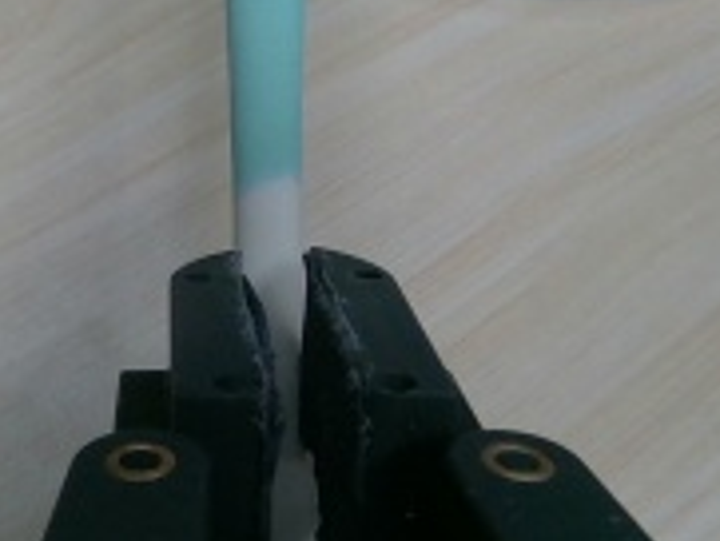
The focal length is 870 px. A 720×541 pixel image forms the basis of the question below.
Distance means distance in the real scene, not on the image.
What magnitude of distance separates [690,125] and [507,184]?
0.05 m

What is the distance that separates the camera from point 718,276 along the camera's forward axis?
18.6 centimetres

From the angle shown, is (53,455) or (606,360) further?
(606,360)

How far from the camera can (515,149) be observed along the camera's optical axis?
0.618 feet

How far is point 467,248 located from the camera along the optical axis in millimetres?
174

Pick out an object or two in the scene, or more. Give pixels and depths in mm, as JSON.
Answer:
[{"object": "green utensil", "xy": [264, 33], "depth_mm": 104}]

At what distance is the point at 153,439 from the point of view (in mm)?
73

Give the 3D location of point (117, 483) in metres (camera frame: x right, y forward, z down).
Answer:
(-0.019, 0.067, 0.017)

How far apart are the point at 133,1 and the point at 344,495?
13.5 cm

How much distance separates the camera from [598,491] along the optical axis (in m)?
0.07

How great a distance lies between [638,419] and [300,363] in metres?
0.09

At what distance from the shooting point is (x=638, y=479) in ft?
0.53

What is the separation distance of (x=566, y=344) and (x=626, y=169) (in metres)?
0.04

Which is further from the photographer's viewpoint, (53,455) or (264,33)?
(53,455)

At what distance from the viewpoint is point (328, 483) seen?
0.291 ft

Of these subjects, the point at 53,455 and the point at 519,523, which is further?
the point at 53,455

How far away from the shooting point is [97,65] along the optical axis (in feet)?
0.56

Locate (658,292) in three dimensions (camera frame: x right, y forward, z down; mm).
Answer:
(56, 180, 4)
